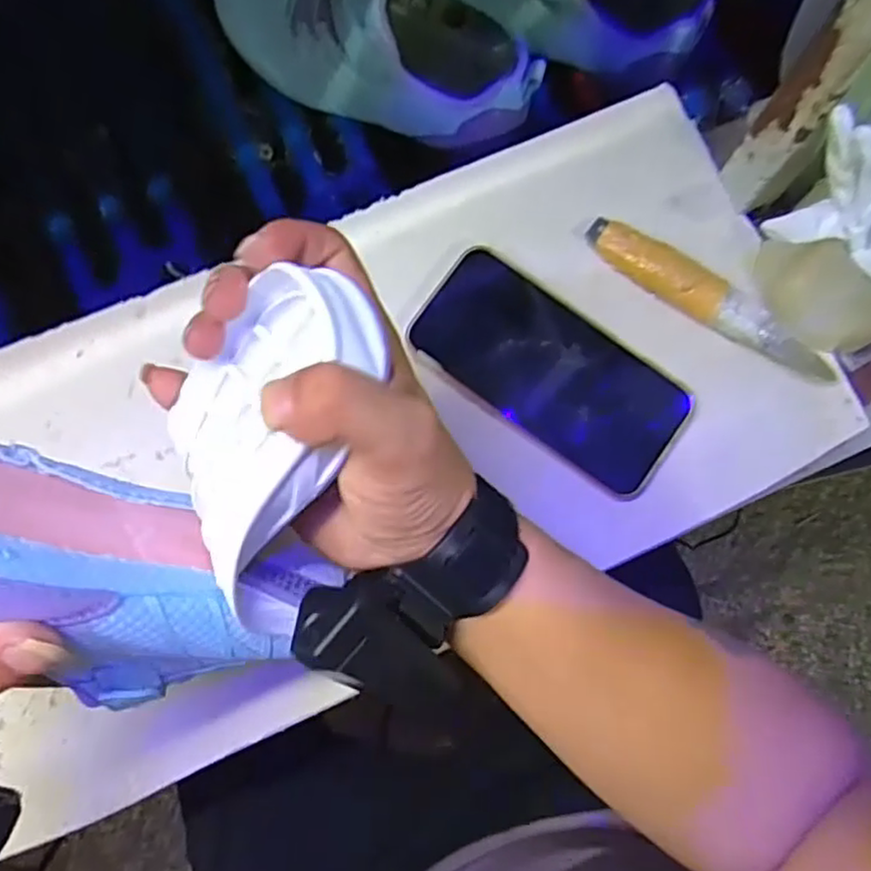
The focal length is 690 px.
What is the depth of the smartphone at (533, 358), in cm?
40.6
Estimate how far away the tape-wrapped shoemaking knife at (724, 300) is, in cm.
41.0
